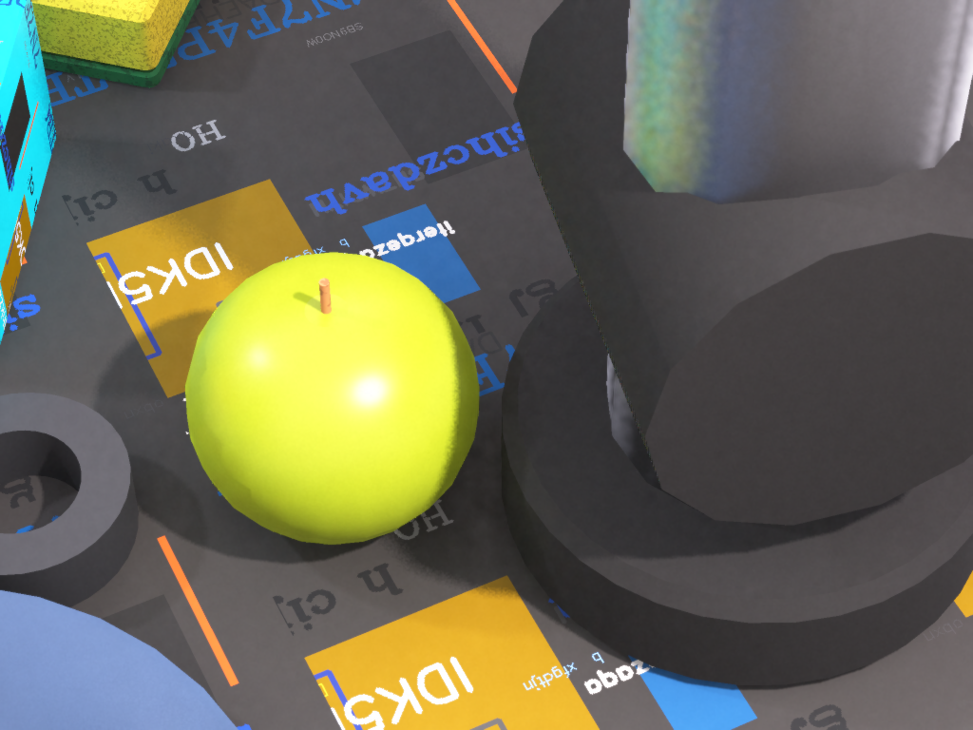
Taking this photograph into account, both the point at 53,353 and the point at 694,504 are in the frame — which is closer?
the point at 694,504

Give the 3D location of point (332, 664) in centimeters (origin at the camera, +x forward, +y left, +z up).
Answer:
(63.0, 3.8, -7.3)

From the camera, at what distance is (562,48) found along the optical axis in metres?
0.58

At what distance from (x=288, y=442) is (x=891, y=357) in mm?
146

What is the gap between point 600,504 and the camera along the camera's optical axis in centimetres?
61.8

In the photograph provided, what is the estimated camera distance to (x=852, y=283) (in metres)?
0.53

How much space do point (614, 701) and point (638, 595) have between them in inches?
1.28

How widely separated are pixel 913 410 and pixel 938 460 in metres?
0.02

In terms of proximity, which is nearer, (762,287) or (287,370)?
(762,287)

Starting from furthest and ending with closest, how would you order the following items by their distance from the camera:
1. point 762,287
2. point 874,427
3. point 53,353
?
point 53,353 → point 874,427 → point 762,287

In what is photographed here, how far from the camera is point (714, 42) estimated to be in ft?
1.65

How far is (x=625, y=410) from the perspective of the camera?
0.62 meters

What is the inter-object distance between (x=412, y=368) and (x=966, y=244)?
0.15 meters

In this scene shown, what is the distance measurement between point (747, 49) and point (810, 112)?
0.063 ft

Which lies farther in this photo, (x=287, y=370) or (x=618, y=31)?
(x=287, y=370)

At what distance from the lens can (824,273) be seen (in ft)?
1.71

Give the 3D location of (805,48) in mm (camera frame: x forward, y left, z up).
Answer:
(495, -61, 60)

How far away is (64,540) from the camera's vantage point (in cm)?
63.1

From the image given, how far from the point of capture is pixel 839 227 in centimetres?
52.0

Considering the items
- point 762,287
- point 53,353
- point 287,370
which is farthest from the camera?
point 53,353

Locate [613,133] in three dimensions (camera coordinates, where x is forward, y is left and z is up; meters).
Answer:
(0.563, -0.028, 0.050)

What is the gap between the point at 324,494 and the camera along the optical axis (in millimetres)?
612
